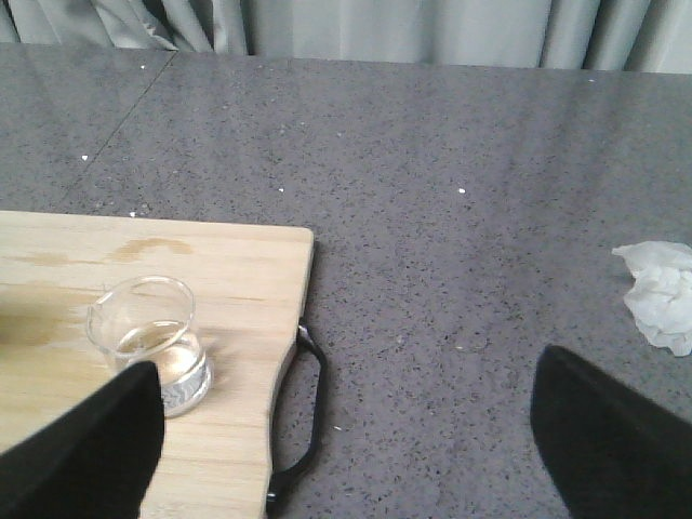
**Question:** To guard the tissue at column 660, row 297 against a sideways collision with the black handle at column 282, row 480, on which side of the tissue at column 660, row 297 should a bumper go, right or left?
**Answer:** left

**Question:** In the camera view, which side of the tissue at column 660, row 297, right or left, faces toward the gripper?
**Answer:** left

